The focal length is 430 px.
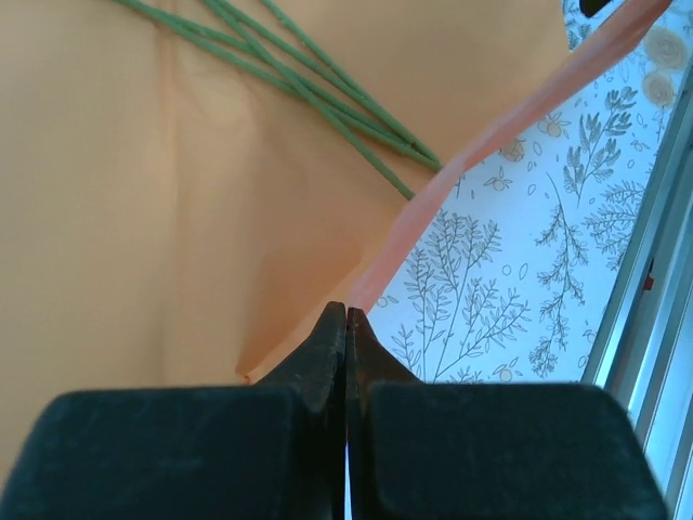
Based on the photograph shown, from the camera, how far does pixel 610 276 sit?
270mm

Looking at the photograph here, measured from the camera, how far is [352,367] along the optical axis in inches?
3.53

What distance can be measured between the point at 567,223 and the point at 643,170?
3.15 inches

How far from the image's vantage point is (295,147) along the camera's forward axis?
249 mm

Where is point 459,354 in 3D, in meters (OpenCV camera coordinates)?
(0.066, 0.053, 0.240)

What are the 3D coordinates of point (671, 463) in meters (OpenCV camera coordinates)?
(0.195, 0.119, 0.248)

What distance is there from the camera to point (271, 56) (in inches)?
10.10

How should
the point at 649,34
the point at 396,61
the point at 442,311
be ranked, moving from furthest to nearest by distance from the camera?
1. the point at 649,34
2. the point at 396,61
3. the point at 442,311

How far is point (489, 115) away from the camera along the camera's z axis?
0.925 feet

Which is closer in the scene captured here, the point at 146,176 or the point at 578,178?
the point at 146,176

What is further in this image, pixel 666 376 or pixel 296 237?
pixel 666 376

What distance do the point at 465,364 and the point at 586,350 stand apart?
80 millimetres

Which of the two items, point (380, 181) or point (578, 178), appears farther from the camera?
point (578, 178)

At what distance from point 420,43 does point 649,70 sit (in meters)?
0.183

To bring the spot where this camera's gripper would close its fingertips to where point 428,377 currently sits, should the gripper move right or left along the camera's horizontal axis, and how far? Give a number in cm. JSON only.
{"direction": "right", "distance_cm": 4.6}

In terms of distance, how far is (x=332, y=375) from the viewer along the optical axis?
85mm

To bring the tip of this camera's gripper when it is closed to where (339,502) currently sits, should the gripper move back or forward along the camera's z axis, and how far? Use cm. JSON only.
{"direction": "back", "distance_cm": 6.5}

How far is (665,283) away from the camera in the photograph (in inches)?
10.94

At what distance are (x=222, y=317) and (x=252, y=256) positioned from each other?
3.6 centimetres

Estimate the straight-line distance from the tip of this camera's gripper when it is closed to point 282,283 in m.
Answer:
0.087

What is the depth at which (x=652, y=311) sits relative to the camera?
27.1 centimetres

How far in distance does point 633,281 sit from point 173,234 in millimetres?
285

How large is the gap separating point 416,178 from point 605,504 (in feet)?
0.792

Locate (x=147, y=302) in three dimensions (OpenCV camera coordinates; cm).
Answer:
(-9.9, 2.1, 21.5)

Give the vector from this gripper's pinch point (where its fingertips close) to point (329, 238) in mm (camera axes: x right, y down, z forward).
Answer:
(-8, -31, 90)

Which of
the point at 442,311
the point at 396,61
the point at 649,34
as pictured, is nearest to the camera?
the point at 442,311

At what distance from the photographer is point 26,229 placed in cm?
21.2
